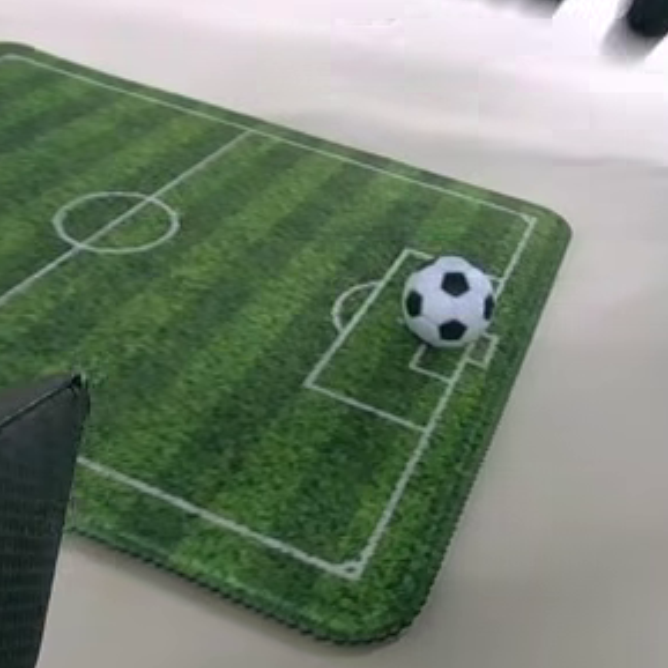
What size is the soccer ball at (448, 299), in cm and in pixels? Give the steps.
Real size ≈ 2.2 cm
Opposite edges: (448, 257), (448, 347)
Size in pixels = 347 - 257 = 90 px
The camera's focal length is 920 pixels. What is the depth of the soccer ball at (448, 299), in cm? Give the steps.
Depth = focal length × real size / size in pixels = 920 × 2.2 / 90 = 22.5 cm
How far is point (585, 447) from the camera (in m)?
0.207
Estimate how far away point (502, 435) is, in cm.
20.6
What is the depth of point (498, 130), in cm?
36.9
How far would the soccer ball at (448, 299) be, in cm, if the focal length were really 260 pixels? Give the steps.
Depth = focal length × real size / size in pixels = 260 × 2.2 / 90 = 6.4 cm
